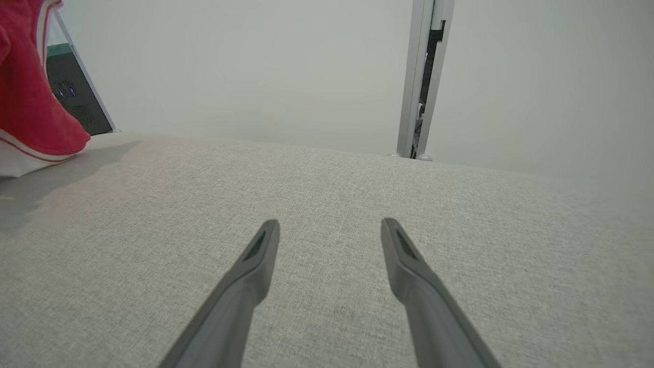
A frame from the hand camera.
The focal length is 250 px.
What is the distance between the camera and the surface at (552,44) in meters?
0.386
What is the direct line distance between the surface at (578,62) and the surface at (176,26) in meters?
0.791
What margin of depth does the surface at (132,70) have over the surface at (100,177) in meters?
0.392
